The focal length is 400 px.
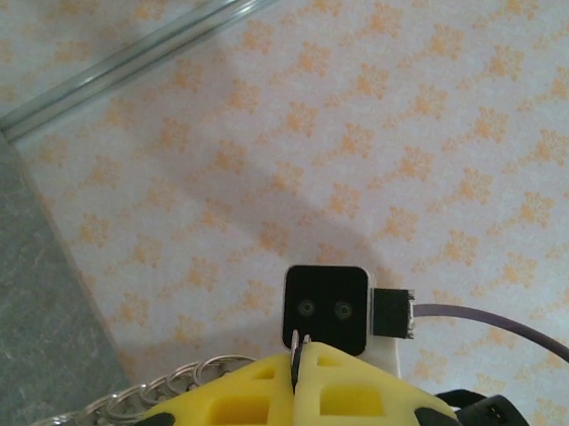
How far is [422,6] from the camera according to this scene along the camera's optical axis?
0.594 metres

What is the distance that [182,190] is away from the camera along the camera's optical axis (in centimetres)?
62.3

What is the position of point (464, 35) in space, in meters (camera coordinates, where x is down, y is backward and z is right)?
(-0.266, -0.590, 0.270)

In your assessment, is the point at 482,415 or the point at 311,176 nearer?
the point at 482,415

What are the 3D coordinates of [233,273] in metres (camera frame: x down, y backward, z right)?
(0.093, -0.618, -0.078)

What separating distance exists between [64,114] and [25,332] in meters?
0.342

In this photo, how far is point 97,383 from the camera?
0.518 m

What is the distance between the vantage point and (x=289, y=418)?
0.199 feet

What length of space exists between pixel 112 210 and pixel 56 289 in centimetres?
14.9

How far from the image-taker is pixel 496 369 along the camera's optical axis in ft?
1.936

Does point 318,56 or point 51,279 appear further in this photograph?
point 318,56

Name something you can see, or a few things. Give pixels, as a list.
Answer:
- keyring (164, 390)

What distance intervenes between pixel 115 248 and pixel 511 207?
24.11 inches

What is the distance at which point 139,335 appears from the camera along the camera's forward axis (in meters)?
0.628

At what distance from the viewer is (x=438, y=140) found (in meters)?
0.594

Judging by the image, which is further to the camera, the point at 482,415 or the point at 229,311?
the point at 229,311

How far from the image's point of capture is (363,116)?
603 mm

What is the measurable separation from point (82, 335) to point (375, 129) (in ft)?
1.668
